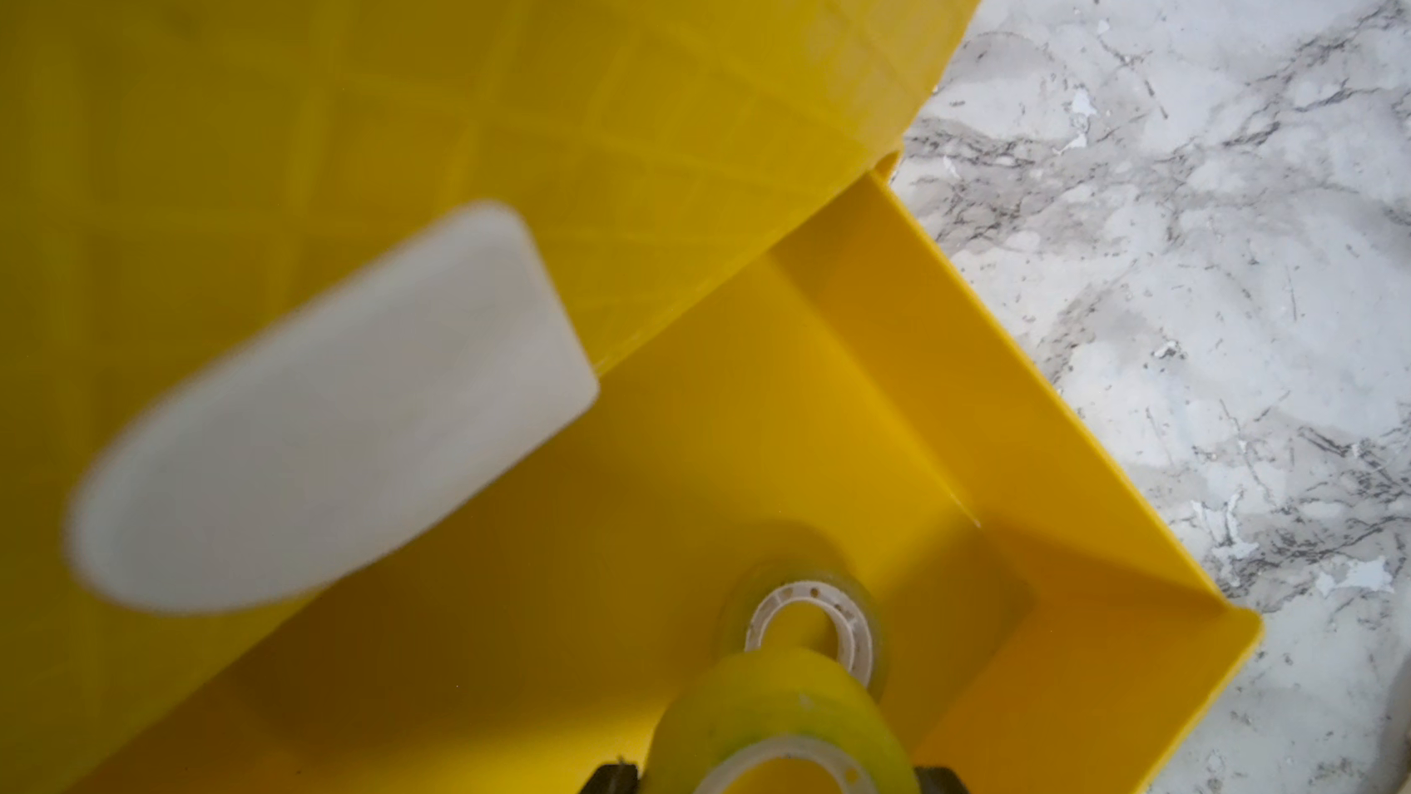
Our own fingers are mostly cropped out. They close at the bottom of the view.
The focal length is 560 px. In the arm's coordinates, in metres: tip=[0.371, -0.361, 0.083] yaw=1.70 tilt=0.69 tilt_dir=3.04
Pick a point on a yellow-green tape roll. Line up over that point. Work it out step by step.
Yellow-green tape roll: pixel (765, 692)
Where the gripper would land: (727, 716)
Error right in the picture ≈ -0.005 m, after correcting for the viewing angle (in raw pixels, the point is right of the landing spot)
Error up in the picture ≈ 0.019 m
Picture right, in the arm's axes = (cos(yaw), sin(yaw)) = (cos(1.70), sin(1.70)) = (-0.129, 0.992)
Picture up, in the arm's axes = (-sin(yaw), cos(yaw)) = (-0.992, -0.129)
Move = error right × picture right + error up × picture up = -0.005 × (-0.129, 0.992) + 0.019 × (-0.992, -0.129) = (-0.018, -0.007) m
Target = tip + move = (0.371, -0.361) + (-0.018, -0.007) = (0.353, -0.368) m
Distance to move = √((-0.018)² + (-0.007)²) = 0.019 m
Lined up to begin with (within 0.02 m)? 0.019 < 0.02, so yes
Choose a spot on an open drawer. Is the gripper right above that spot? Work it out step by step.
Open drawer: pixel (1042, 451)
Where the gripper would land: (727, 716)
Error right in the picture ≈ 0.069 m
Error up in the picture ≈ 0.063 m
Picture right, in the arm's axes = (cos(yaw), sin(yaw)) = (cos(1.70), sin(1.70)) = (-0.129, 0.992)
Picture up, in the arm's axes = (-sin(yaw), cos(yaw)) = (-0.992, -0.129)
Move = error right × picture right + error up × picture up = 0.069 × (-0.129, 0.992) + 0.063 × (-0.992, -0.129) = (-0.071, 0.060) m
Target = tip + move = (0.371, -0.361) + (-0.071, 0.060) = (0.300, -0.301) m
Distance to move = √((-0.071)² + 0.060²) = 0.093 m
Lined up (within 0.02 m)? 0.093 ≥ 0.02, so no
